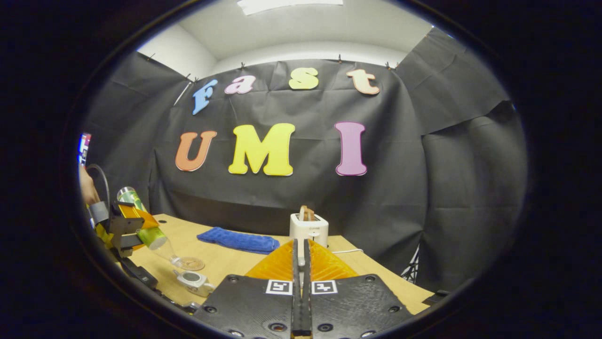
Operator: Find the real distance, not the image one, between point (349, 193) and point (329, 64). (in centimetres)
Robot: about 109.1 centimetres
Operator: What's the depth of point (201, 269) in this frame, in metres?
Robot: about 0.284 metres
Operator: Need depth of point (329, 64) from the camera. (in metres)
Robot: about 0.882 metres
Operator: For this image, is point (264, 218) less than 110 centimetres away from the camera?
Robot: yes
